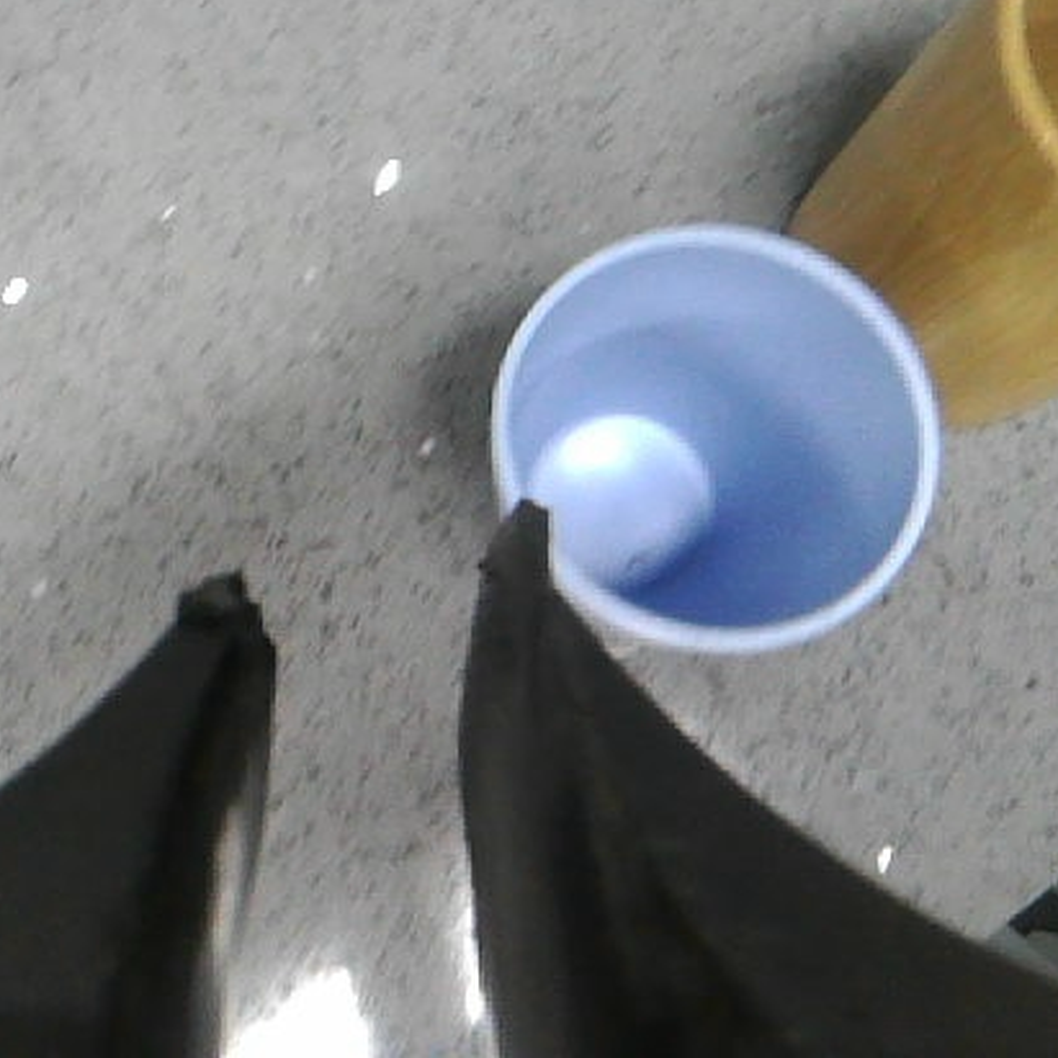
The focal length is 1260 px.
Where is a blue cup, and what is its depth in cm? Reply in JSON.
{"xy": [716, 408], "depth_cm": 29.4}
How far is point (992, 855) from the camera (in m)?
0.31
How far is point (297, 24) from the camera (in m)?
0.36
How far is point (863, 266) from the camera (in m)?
0.28
